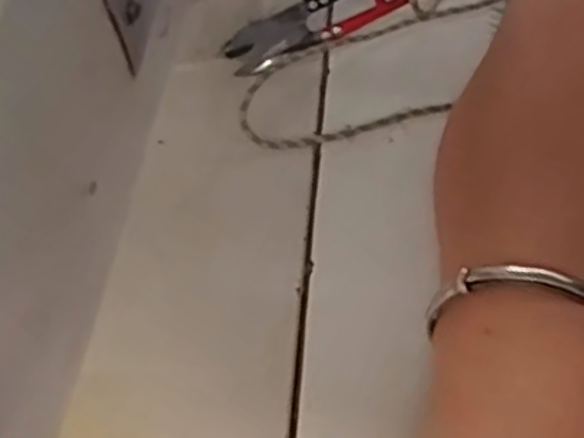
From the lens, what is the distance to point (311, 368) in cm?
31.0

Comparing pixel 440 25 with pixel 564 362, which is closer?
pixel 564 362

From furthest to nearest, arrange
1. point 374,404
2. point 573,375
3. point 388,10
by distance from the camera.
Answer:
point 388,10 > point 374,404 > point 573,375

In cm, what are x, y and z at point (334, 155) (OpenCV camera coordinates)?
(1.8, -2.7, 35.3)

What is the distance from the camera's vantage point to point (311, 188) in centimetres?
34.7

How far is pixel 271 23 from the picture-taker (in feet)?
1.20

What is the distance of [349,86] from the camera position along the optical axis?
1.228 ft

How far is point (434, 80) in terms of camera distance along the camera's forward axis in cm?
38.3

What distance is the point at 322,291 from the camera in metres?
0.32

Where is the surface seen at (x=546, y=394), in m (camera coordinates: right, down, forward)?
(0.071, 0.049, 0.241)

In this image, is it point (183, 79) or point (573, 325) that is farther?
point (183, 79)

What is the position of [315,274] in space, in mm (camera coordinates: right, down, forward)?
(9, 21, 327)

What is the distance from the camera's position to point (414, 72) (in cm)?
38.2

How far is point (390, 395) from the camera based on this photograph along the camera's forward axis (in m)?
0.30

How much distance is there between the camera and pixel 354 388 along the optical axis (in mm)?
304

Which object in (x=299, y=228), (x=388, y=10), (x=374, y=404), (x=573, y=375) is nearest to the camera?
(x=573, y=375)

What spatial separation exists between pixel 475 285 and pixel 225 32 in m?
0.16

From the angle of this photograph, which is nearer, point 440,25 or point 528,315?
point 528,315

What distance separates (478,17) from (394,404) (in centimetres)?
19.2

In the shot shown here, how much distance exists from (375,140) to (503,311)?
0.12m

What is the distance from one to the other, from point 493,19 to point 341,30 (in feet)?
0.25

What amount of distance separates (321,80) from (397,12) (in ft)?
0.16
